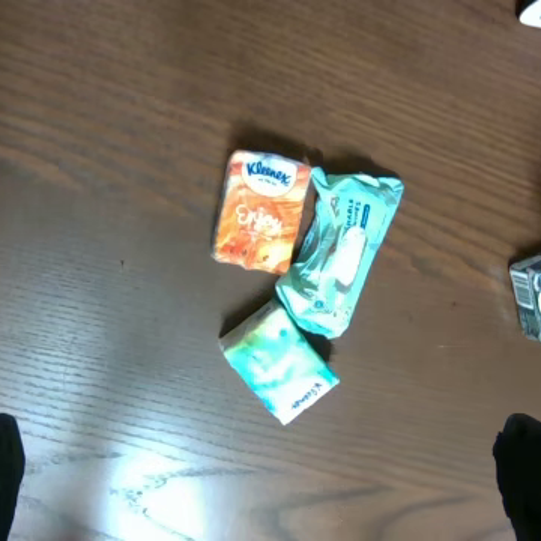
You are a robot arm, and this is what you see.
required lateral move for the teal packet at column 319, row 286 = right
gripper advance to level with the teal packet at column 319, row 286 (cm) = 22
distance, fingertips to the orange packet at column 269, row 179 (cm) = 23
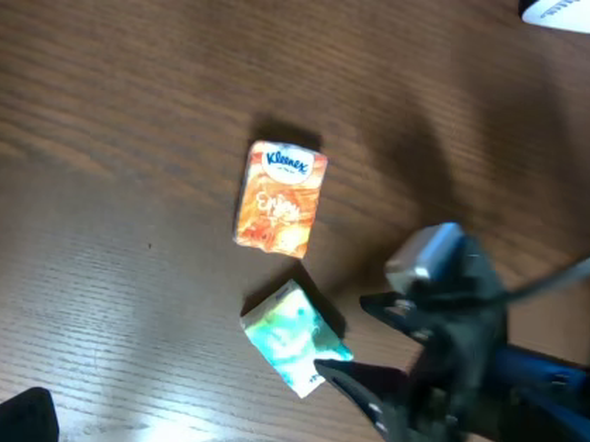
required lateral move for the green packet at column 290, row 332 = right
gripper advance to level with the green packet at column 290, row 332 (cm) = 20
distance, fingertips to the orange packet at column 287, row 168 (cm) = 23
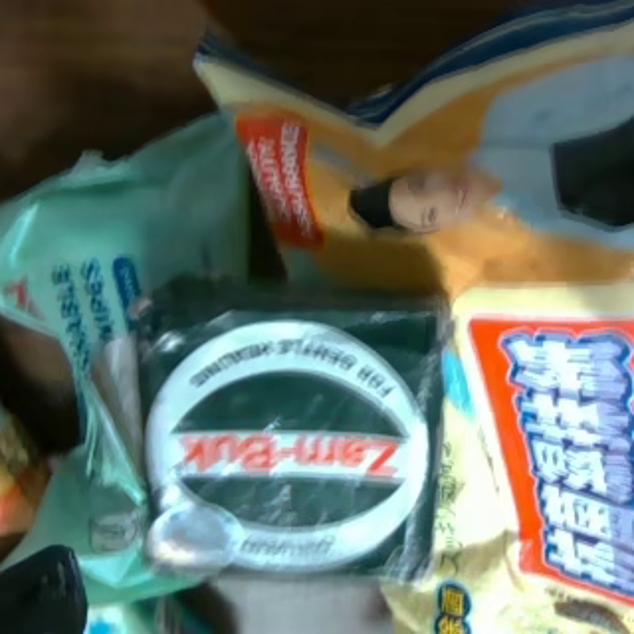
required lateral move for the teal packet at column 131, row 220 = left
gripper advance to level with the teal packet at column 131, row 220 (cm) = 7
